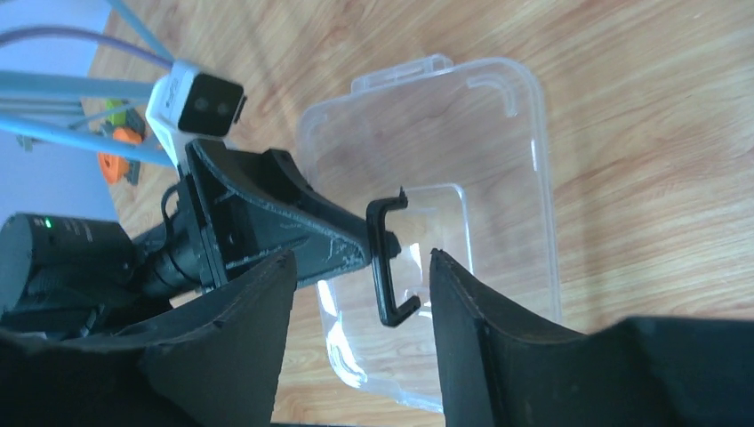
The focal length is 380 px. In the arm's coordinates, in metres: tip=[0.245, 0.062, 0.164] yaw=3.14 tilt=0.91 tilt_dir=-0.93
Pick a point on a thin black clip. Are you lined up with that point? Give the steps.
Thin black clip: pixel (394, 205)
Where the gripper would land if lowered straight down: (502, 201)
Gap right in the picture ~ -0.024 m
Gap up in the picture ~ 0.010 m
Picture right, in the arm's axes = (cos(yaw), sin(yaw)) = (cos(3.14), sin(3.14)) = (-1.000, 0.002)
Picture up, in the arm's axes = (-sin(yaw), cos(yaw)) = (-0.002, -1.000)
Move = gap right * picture right + gap up * picture up = -0.024 * (-1.000, 0.002) + 0.010 * (-0.002, -1.000) = (0.024, -0.010) m
Goal = tip + move = (0.245, 0.062) + (0.024, -0.010) = (0.269, 0.052) m
Length of the move = sqrt(0.024**2 + (-0.010)**2) = 0.026 m
Lined up (within 0.02 m)? 0.026 >= 0.02, so no
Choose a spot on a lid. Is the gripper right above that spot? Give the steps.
Lid: pixel (433, 131)
Where the gripper would land if lowered straight down: (502, 201)
Gap right in the picture ~ -0.056 m
Gap up in the picture ~ 0.050 m
Picture right, in the arm's axes = (cos(yaw), sin(yaw)) = (cos(3.14), sin(3.14)) = (-1.000, 0.002)
Picture up, in the arm's axes = (-sin(yaw), cos(yaw)) = (-0.002, -1.000)
Move = gap right * picture right + gap up * picture up = -0.056 * (-1.000, 0.002) + 0.050 * (-0.002, -1.000) = (0.056, -0.050) m
Goal = tip + move = (0.245, 0.062) + (0.056, -0.050) = (0.301, 0.012) m
Length of the move = sqrt(0.056**2 + (-0.050)**2) = 0.075 m
Lined up (within 0.02 m)? 0.075 >= 0.02, so no
